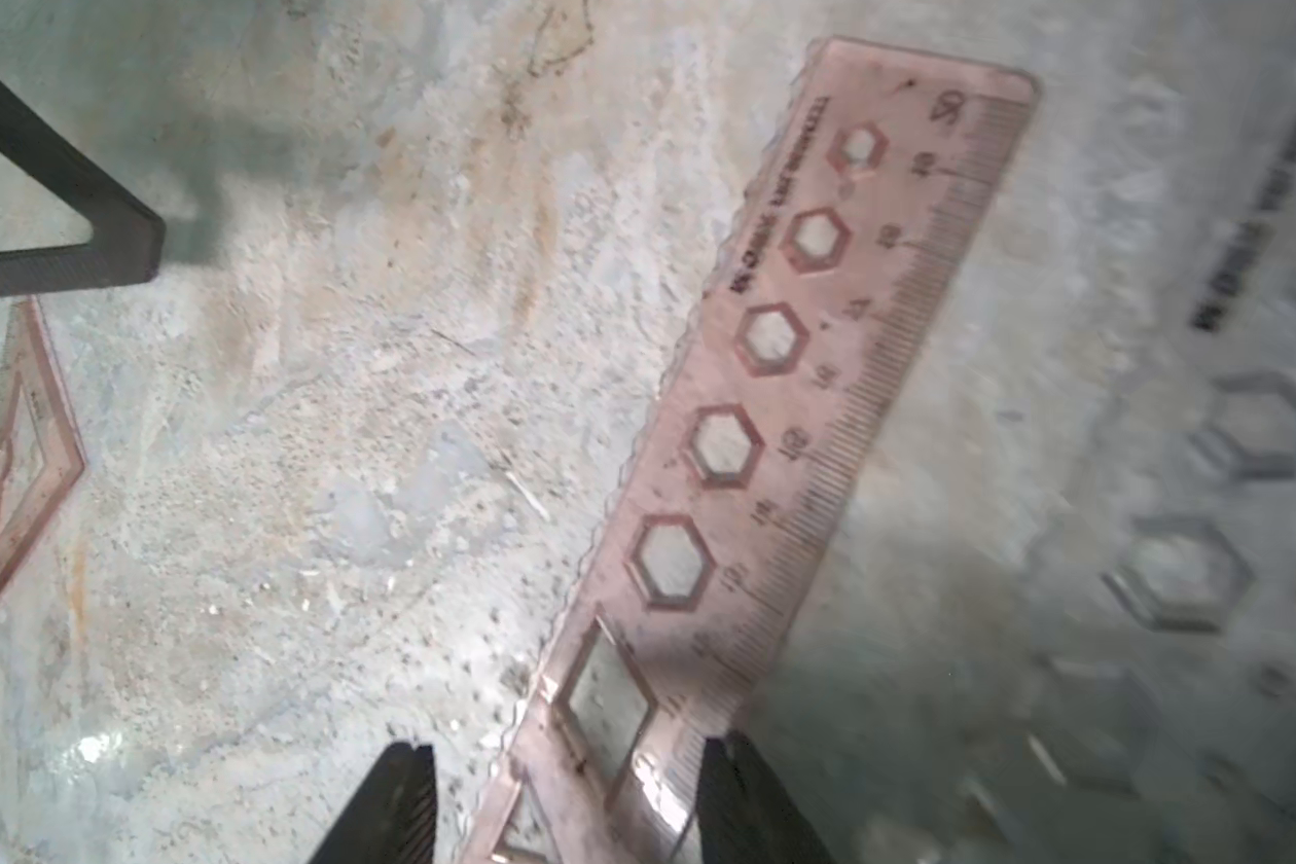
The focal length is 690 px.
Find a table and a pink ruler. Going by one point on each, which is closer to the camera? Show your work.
Table: pixel (299, 416), depth ≈ 15.3 cm
Pink ruler: pixel (810, 425), depth ≈ 10.0 cm
Depths: 10.0 < 15.3
Closer to the camera: pink ruler
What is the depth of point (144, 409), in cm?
18.2
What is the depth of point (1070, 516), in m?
0.08
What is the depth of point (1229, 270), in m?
0.08
